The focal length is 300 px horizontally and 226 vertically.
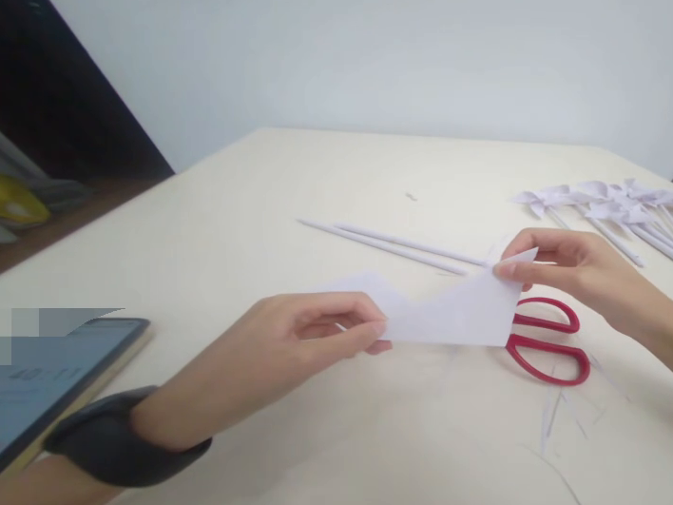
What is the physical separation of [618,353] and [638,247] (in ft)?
0.755

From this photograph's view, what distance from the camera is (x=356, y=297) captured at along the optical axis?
0.640 ft

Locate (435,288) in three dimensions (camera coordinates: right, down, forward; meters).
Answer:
(0.092, 0.048, 0.296)

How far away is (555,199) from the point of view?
1.342 ft

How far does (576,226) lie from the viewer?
360 mm

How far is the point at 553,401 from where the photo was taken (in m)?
0.179

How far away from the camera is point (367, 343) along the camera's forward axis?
0.170 m

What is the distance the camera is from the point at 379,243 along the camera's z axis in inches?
15.01

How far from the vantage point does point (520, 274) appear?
16.2 centimetres

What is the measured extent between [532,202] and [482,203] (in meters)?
0.084

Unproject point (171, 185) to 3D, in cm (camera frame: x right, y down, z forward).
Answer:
(-22.7, -13.5, 60.7)

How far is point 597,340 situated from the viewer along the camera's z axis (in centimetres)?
20.5

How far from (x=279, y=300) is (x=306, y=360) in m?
0.046

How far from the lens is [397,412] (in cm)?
20.9

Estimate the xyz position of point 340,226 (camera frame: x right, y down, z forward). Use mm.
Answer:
(5, -46, 429)
